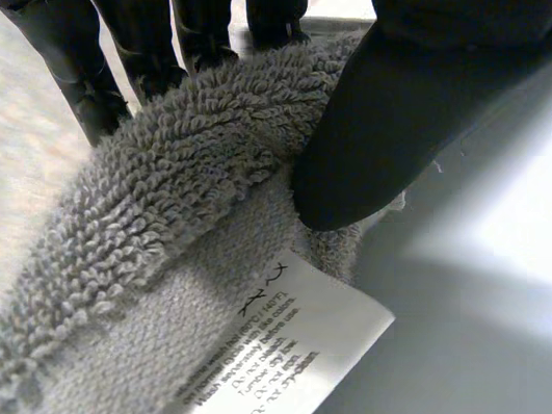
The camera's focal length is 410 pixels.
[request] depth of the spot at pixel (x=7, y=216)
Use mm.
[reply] 522
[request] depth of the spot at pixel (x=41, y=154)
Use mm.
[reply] 538
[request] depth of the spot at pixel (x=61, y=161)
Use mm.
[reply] 551
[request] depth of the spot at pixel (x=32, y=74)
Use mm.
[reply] 527
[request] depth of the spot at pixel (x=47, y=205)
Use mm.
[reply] 545
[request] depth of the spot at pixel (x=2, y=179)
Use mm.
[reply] 517
